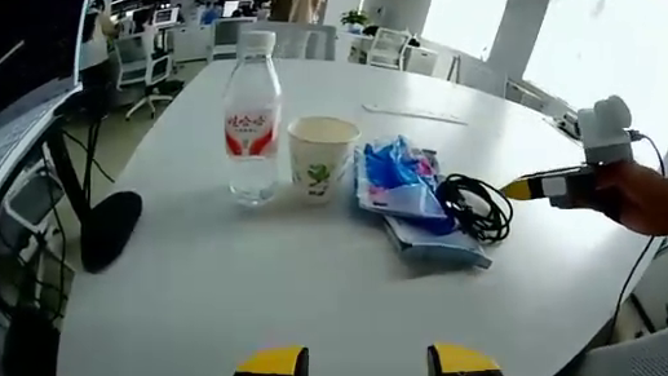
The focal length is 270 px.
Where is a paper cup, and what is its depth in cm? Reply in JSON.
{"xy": [322, 146], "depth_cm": 24.1}
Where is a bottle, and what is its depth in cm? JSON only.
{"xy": [252, 101], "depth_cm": 19.6}
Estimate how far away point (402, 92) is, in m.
0.749
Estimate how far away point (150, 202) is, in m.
0.241
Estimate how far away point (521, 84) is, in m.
2.373
